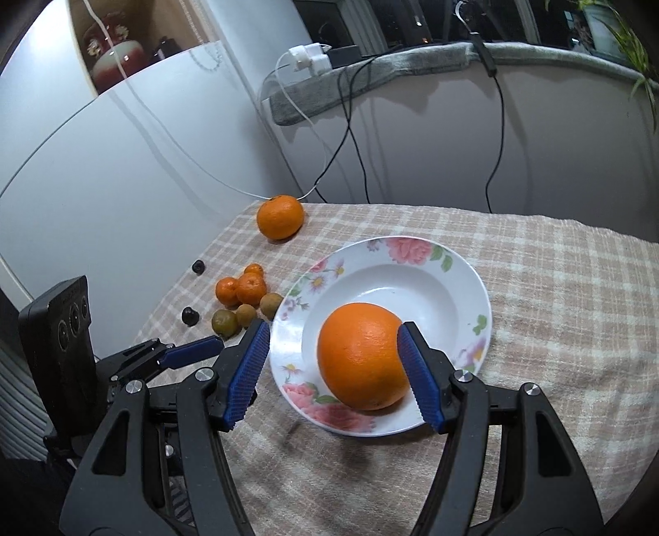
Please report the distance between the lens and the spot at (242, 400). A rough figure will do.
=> The estimated depth of the spot at (242, 400) from the camera is 8 cm.
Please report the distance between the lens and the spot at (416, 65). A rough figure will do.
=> The estimated depth of the spot at (416, 65) from the camera is 28 cm.
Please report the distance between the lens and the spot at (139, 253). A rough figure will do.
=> The estimated depth of the spot at (139, 253) from the camera is 37 cm.
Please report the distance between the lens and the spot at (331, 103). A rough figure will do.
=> The estimated depth of the spot at (331, 103) from the camera is 41 cm.
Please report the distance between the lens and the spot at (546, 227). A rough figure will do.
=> The estimated depth of the spot at (546, 227) from the camera is 21 cm.
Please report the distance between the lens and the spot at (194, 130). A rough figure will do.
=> The estimated depth of the spot at (194, 130) from the camera is 41 cm.
